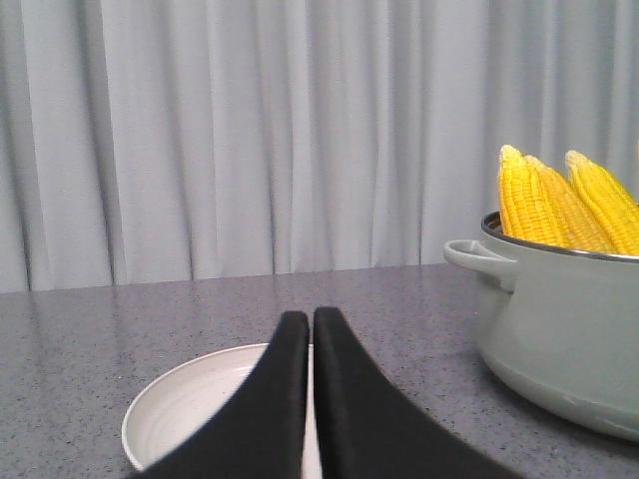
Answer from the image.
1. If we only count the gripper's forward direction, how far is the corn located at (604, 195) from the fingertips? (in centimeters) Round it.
Approx. 33 cm.
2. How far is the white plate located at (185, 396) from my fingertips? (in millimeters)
My estimate: 320 mm.
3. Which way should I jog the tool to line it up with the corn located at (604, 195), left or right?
Should be right.
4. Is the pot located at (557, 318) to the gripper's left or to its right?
right
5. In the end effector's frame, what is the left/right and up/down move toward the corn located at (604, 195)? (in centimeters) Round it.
In gripper coordinates, pointing the fingers straight at the corn located at (604, 195) calls for a shift of 28 cm to the right and 8 cm down.
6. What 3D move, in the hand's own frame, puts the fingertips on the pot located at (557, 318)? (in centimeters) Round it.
In the gripper's frame, the offset from the fingertips to the pot located at (557, 318) is 17 cm to the right, 11 cm down and 19 cm forward.
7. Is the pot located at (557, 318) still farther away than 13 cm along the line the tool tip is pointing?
Yes.
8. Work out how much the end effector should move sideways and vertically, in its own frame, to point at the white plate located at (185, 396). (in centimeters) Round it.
Go 9 cm to the left and 21 cm down.
